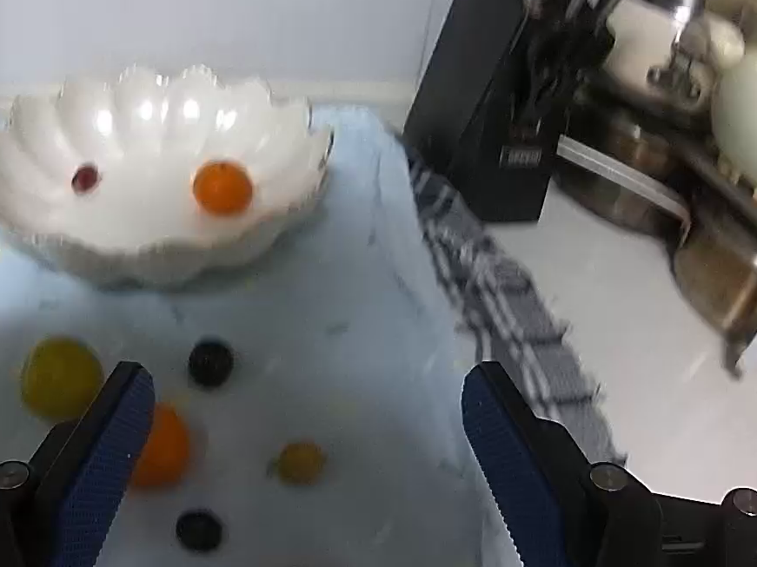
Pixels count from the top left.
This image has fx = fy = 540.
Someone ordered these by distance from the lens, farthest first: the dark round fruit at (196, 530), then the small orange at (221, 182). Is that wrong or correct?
wrong

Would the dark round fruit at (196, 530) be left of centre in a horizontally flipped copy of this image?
no

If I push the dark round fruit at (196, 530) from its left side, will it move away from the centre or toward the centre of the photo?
toward the centre

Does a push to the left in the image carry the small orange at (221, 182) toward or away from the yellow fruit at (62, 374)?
toward

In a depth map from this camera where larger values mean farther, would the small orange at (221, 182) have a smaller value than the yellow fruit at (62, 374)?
no

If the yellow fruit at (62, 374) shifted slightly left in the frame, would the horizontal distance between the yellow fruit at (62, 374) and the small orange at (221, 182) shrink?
no

